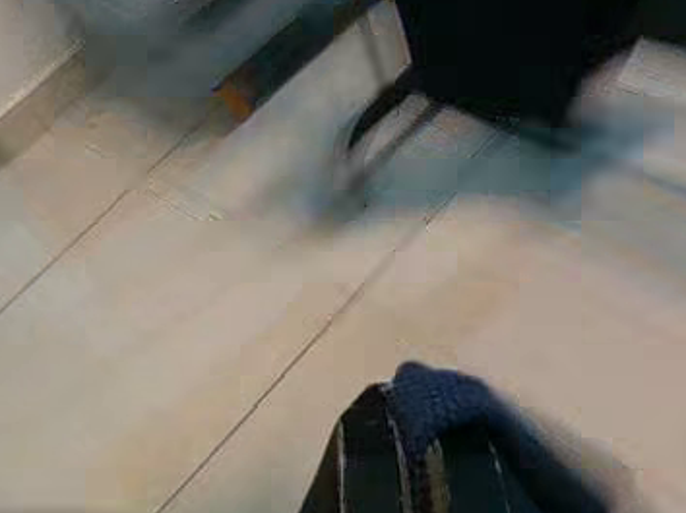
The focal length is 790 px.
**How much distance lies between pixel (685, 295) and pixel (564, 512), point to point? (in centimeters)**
89.9 centimeters

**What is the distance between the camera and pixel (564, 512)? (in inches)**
3.9 inches

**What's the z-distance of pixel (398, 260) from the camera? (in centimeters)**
111.4 centimeters

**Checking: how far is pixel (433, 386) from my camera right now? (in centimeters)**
9.5 centimeters

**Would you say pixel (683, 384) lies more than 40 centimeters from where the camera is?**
Yes

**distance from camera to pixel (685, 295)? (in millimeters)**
917 millimeters

